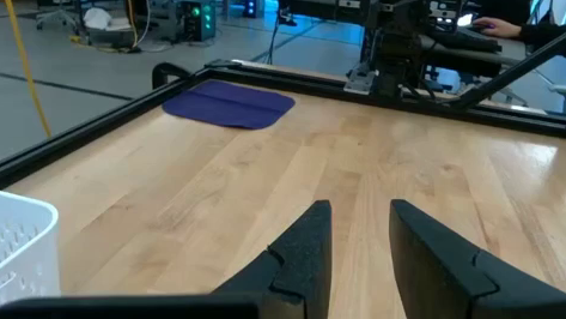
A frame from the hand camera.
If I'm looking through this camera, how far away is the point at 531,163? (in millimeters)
554 millimeters, roughly.
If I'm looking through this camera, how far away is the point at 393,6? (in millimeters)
528 millimeters, roughly.
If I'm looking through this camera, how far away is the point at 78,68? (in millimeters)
3677 millimeters, roughly.
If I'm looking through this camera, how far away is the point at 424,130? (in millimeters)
641 millimeters, roughly.
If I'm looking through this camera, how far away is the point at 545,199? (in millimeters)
462 millimeters, roughly.
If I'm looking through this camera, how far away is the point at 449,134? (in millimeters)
633 millimeters, roughly.
